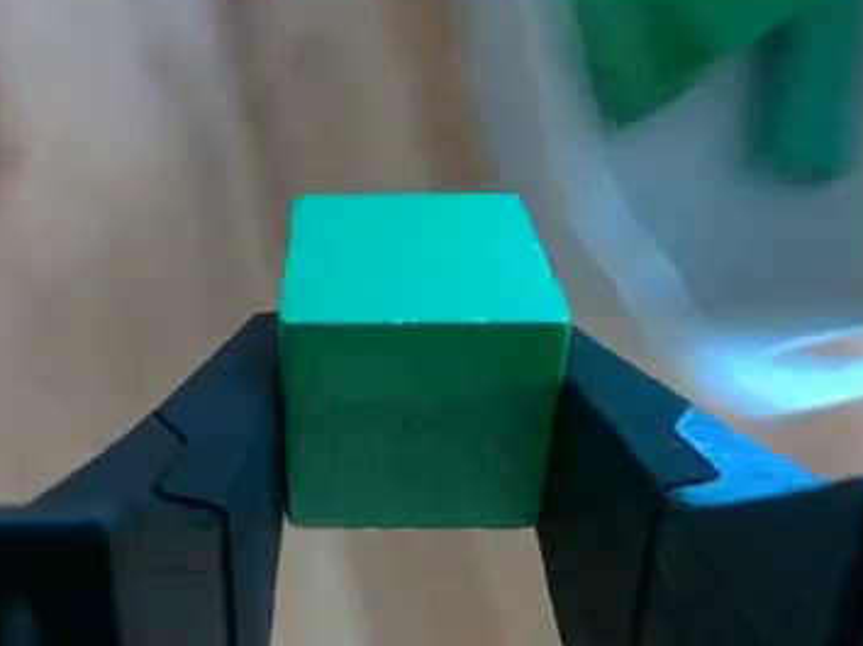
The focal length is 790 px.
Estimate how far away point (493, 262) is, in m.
0.09
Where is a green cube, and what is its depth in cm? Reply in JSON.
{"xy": [420, 315], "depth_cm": 8.1}
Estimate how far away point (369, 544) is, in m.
0.20
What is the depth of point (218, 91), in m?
0.20
